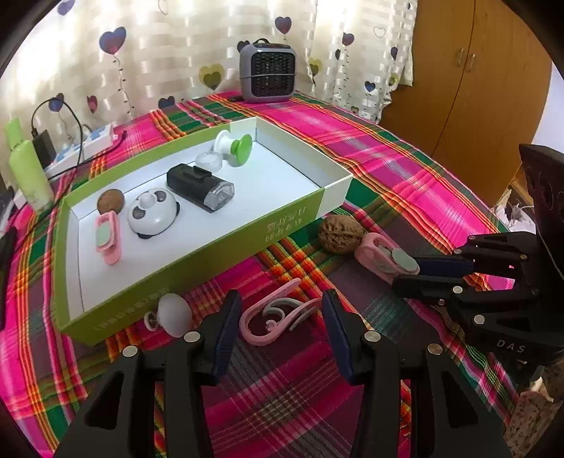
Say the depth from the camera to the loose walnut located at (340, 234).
0.145 meters from the camera.
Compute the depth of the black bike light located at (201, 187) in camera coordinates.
The camera is 0.163 meters from the black bike light located at (201, 187).
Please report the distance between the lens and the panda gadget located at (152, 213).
I'd estimate 0.147 meters.
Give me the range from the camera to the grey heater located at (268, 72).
About 0.325 meters from the camera.
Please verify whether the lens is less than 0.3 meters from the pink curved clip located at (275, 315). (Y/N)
Y.
